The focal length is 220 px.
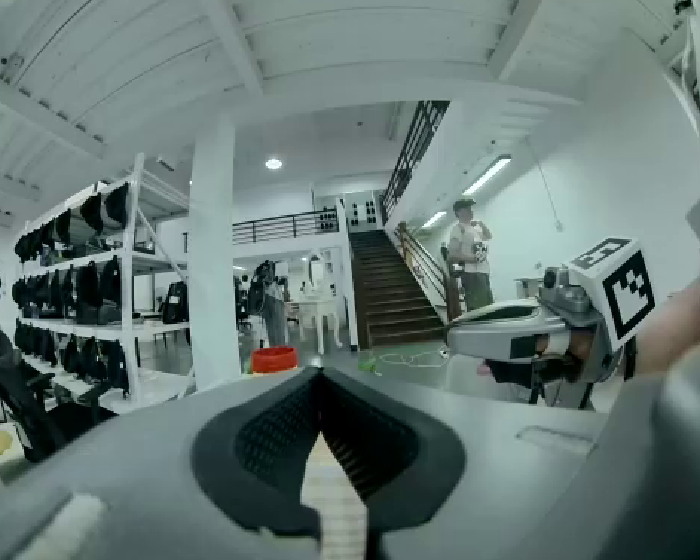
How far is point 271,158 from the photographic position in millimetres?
6016

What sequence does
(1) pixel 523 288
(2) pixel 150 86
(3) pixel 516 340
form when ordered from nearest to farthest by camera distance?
(3) pixel 516 340, (2) pixel 150 86, (1) pixel 523 288

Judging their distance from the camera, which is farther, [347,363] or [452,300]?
[452,300]

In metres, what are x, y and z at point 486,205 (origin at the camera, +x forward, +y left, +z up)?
(3.716, -2.516, 1.285)

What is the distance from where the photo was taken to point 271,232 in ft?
22.933

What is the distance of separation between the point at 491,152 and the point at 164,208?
4091mm

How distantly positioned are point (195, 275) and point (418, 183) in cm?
388.6

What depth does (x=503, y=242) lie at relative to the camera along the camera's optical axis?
3.481 metres

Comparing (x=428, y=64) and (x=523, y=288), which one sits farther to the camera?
(x=523, y=288)

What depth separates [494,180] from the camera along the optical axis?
337.2cm

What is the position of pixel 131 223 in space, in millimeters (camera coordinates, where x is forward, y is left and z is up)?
(795, 1098, 267)

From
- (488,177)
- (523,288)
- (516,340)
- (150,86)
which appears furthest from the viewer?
(488,177)

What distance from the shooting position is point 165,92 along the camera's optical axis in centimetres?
109.6

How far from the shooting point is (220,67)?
3.546ft

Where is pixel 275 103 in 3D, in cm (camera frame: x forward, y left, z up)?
(137.9, 54.5, 138.8)

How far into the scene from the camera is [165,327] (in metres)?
1.063

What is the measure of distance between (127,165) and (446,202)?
17.932 ft

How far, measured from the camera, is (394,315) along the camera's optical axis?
12.630 feet

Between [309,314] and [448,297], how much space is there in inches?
80.42

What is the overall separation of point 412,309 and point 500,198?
2.399m

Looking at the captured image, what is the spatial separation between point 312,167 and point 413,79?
18.883ft

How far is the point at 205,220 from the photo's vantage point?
1260 millimetres

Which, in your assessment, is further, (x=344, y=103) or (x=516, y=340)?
(x=344, y=103)
